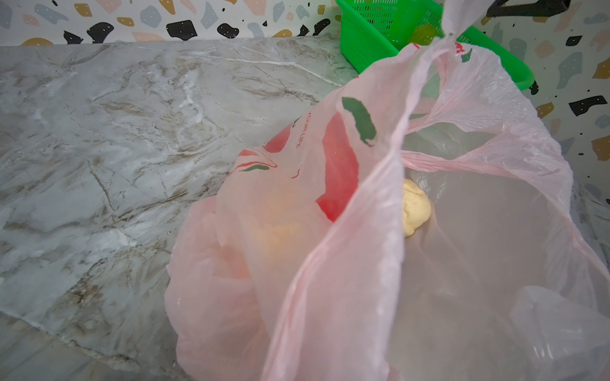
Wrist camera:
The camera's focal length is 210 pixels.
Estimate the camera's range to the spot at (148,327).
a. 11 cm
b. 21 cm
b
Estimate the camera's range to the green basket @ (362,42).
a. 18 cm
b. 43 cm
c. 28 cm
d. 65 cm
b
Estimate the camera's range to the spot at (541,186).
a. 17 cm
b. 31 cm
c. 57 cm
a
